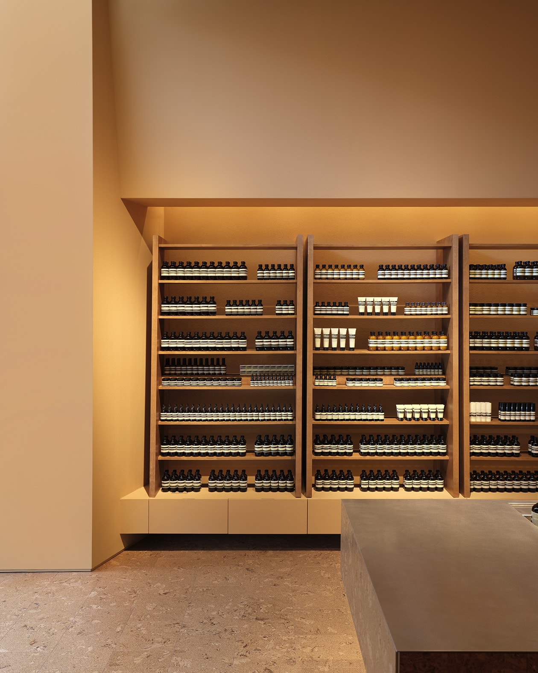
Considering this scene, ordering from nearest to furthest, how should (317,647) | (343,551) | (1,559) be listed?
(343,551) → (317,647) → (1,559)

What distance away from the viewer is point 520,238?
501 cm

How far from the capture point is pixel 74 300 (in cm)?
383

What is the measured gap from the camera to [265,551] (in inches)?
169

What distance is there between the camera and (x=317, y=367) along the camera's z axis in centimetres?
462

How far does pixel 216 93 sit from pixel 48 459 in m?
3.28

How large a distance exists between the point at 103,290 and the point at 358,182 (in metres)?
2.32

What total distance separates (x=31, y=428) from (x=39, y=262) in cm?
130

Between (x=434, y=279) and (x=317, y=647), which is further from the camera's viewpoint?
(x=434, y=279)

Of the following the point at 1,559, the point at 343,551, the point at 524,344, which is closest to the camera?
the point at 343,551

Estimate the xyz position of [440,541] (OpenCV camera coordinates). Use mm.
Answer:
(608, 727, 1736)

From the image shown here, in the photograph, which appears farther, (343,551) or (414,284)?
(414,284)

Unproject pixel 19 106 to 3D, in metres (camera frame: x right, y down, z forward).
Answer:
(-1.93, -1.77, 3.79)

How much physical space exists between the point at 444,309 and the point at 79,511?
353 cm

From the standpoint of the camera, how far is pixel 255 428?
498 cm

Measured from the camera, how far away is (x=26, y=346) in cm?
383

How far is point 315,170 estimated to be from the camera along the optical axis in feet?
13.7

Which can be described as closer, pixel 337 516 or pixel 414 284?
pixel 337 516

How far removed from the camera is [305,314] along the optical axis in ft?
15.8

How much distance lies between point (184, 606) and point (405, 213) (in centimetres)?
404

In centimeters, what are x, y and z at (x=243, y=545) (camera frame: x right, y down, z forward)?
(-23, 189, 443)

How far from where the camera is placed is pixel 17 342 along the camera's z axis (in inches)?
151

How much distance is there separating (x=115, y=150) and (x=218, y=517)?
10.7 ft
